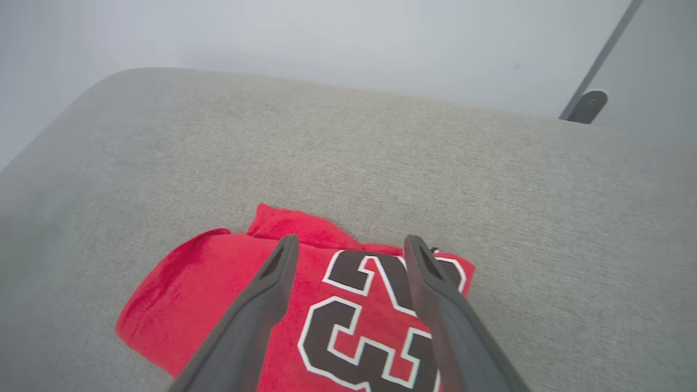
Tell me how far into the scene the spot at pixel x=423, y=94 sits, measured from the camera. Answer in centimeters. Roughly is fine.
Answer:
51 centimeters
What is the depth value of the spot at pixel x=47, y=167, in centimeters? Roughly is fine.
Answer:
36 centimeters
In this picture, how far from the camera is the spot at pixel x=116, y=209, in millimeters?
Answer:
291 millimeters
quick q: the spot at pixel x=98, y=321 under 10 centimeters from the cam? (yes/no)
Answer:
no
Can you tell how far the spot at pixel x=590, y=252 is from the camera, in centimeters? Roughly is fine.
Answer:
21 centimeters
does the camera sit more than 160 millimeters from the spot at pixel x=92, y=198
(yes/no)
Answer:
yes
